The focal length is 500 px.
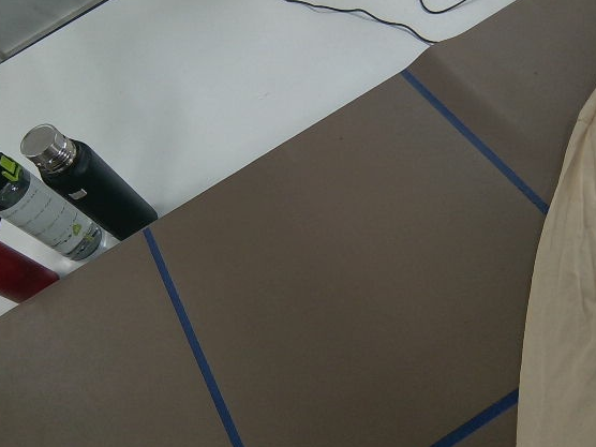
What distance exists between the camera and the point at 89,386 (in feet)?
1.87

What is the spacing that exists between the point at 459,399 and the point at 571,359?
110 mm

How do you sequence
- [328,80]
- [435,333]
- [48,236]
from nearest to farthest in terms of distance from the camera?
[435,333] < [48,236] < [328,80]

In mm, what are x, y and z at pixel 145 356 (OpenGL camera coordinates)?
(-173, -151, -571)

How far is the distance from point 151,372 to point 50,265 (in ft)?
1.06

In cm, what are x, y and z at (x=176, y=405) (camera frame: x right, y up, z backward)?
(-13.0, -19.4, -53.5)

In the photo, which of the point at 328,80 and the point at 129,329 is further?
the point at 328,80

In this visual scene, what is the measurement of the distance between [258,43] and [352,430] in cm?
70.1

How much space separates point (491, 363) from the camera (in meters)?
0.47

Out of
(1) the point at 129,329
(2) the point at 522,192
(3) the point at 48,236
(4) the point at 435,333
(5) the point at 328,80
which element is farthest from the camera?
(5) the point at 328,80

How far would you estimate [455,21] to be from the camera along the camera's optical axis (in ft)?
2.71

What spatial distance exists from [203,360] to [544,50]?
563mm

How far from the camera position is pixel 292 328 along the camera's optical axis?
54.1 cm

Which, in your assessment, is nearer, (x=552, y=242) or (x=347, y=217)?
(x=552, y=242)

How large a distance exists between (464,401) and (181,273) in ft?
1.14

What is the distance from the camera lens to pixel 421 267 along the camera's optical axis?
0.54 m

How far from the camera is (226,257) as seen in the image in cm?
60.3

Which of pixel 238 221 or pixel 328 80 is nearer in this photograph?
pixel 238 221

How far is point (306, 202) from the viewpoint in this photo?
0.61 metres

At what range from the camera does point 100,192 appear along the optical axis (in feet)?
2.12

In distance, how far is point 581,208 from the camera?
1.695 feet

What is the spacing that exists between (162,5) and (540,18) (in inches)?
29.32

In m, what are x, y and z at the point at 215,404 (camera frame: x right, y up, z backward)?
(-0.086, -0.190, -0.525)
